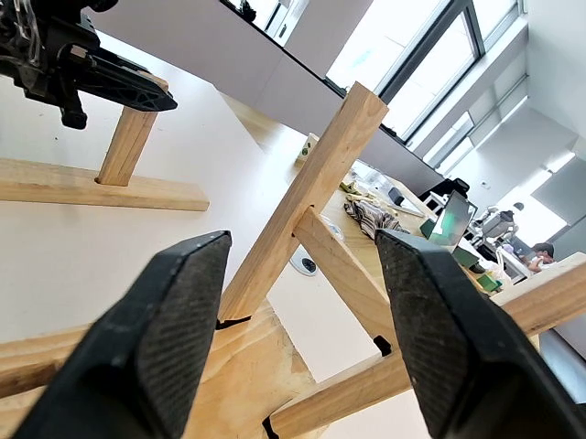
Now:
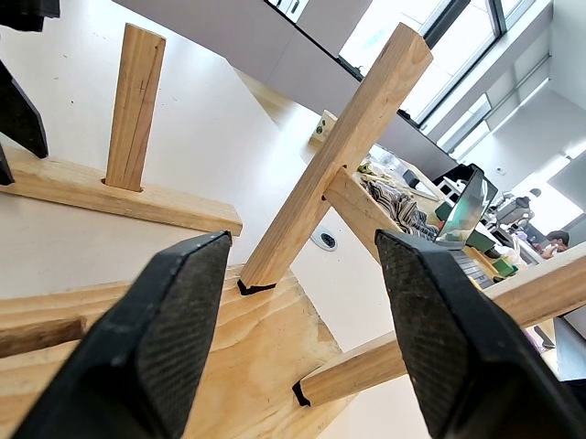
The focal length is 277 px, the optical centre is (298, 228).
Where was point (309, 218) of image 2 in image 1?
[280, 253]
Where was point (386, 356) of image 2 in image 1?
[348, 391]
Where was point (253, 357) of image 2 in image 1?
[224, 393]
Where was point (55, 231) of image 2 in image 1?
[32, 273]
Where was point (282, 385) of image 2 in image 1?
[252, 420]
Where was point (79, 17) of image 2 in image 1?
hidden
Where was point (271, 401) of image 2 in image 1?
[240, 437]
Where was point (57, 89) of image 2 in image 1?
[41, 125]
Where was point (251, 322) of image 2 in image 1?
[224, 356]
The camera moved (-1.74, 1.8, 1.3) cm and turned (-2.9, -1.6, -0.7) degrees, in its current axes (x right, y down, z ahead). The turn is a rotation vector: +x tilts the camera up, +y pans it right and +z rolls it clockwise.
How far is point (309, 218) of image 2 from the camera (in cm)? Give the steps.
In image 1: (280, 253)
Lens distortion: small
Without the rotation = (280, 253) rotated by (2.9, 1.6, 0.7) degrees = (288, 239)
Parallax in x = 288 − 309 = -21 px
Pixels from centre = 288 − 298 = -10 px
Depth = (focal length × move right − pixels from centre × move ahead) ÷ parallax = (277 × (-1.74) − (-10) × 1.3) ÷ (-21) = (-481.98 − (-13)) ÷ (-21) = -468.98 ÷ (-21) = 22.3 cm
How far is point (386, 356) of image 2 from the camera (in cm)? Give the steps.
In image 1: (348, 391)
Lens distortion: small
Without the rotation = (348, 391) rotated by (2.9, 1.6, 0.7) degrees = (353, 374)
Parallax in x = 353 − 386 = -33 px
Pixels from centre = 353 − 298 = 55 px
Depth = (focal length × move right − pixels from centre × move ahead) ÷ parallax = (277 × (-1.74) − 55 × 1.3) ÷ (-33) = (-481.98 − 71.5) ÷ (-33) = -553.48 ÷ (-33) = 16.8 cm
